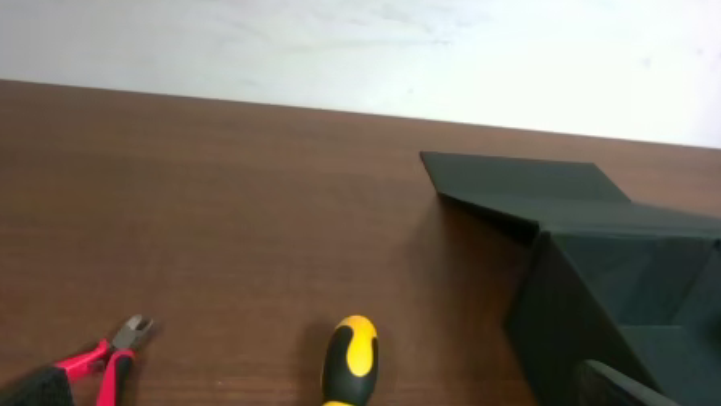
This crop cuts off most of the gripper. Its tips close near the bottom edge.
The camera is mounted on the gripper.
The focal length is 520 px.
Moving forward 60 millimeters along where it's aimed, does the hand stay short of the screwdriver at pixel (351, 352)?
yes
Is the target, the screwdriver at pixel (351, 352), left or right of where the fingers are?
right
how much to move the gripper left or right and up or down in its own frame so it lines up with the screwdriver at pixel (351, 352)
right: 16 millimeters and down: 121 millimeters
